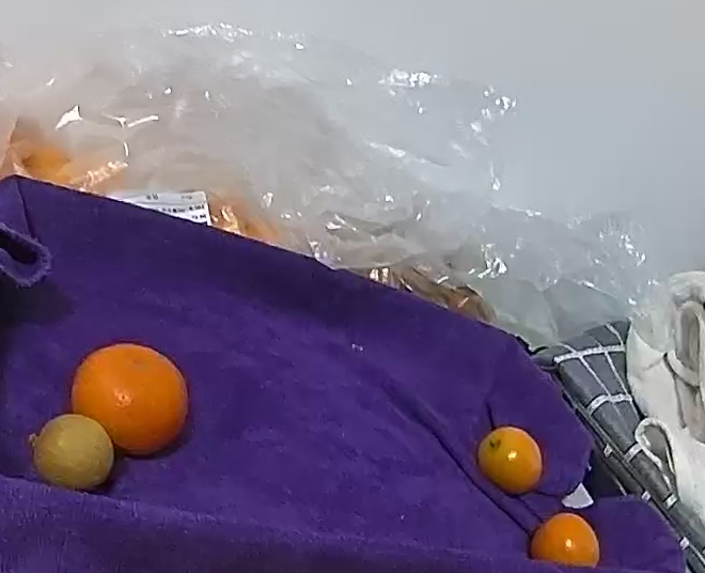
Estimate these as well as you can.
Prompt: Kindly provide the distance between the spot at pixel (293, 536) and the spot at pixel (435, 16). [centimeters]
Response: 39.6 cm

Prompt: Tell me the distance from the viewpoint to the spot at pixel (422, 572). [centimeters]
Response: 18.9 cm

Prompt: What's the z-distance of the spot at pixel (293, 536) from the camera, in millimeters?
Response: 170 mm

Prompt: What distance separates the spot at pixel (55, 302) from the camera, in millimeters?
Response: 268 mm

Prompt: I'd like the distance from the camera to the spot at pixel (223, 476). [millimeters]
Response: 224 mm

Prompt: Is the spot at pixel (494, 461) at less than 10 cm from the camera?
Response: no

